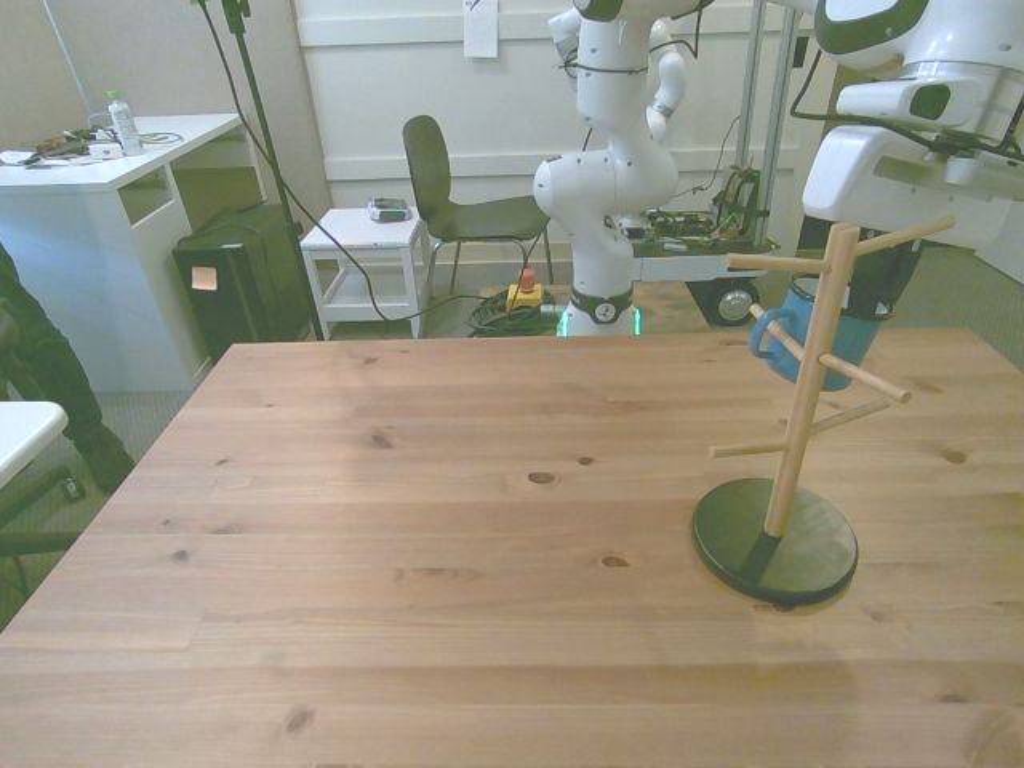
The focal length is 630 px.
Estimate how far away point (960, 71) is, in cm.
46.4
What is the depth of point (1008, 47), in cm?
45.3
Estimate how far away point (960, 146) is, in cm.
48.7
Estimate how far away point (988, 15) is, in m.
0.452
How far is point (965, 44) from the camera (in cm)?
46.1
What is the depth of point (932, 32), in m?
0.481
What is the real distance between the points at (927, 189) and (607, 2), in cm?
49.0
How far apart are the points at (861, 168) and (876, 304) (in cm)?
13.0
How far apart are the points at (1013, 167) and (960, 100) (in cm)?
11.4
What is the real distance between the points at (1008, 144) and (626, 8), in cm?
48.8
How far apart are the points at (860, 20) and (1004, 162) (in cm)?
16.9
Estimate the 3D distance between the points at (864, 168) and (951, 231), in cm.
12.0
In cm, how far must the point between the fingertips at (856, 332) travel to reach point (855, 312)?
2.1
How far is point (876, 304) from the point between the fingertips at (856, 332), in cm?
3.1
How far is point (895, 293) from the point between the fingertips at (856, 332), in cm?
4.4
